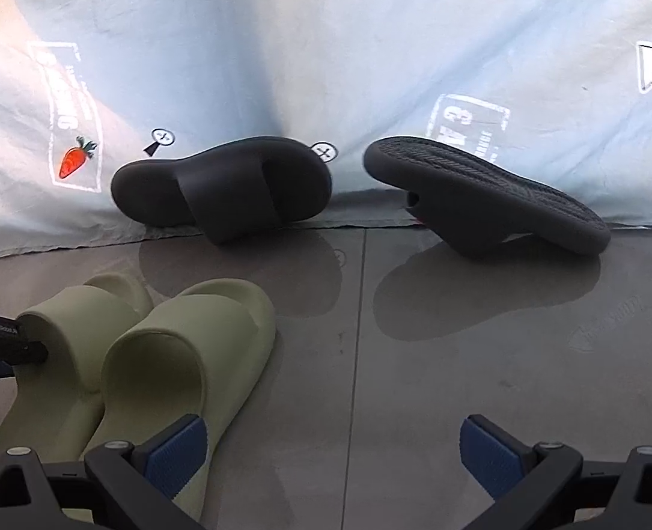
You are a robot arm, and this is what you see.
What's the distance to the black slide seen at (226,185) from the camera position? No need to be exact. approximately 42cm
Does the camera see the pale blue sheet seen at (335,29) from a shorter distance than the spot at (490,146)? yep
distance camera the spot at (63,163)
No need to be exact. approximately 52cm
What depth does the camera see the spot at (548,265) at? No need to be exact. approximately 41cm
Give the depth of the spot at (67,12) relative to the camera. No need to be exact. approximately 38cm
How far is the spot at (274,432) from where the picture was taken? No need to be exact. approximately 29cm
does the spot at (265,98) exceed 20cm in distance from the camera yep
